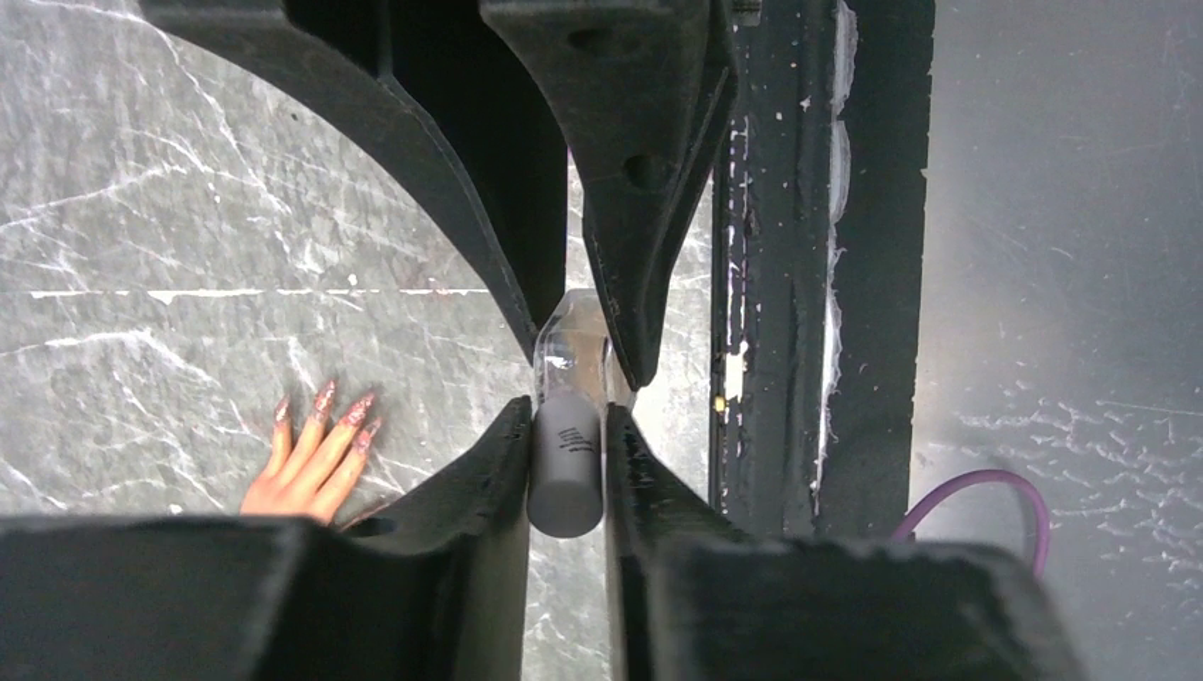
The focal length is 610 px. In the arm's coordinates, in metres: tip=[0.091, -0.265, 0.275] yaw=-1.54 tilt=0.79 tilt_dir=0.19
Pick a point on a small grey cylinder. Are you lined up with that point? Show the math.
Small grey cylinder: pixel (558, 417)
Spot straight below the gripper: (658, 328)
Offset right in the image ~ 0.001 m
Offset up in the image ~ 0.004 m
Image right, in the arm's axes = (cos(yaw), sin(yaw)) = (cos(-1.54), sin(-1.54)) = (0.031, -1.000)
Image up, in the arm's axes = (-sin(yaw), cos(yaw)) = (1.000, 0.031)
Move = offset right * image right + offset up * image up = 0.001 * (0.031, -1.000) + 0.004 * (1.000, 0.031) = (0.004, -0.001) m
Target = tip + move = (0.091, -0.265) + (0.004, -0.001) = (0.095, -0.266) m
Distance to move = sqrt(0.004**2 + (-0.001)**2) = 0.004 m
Lined up (within 0.02 m)? 0.004 < 0.02, so yes
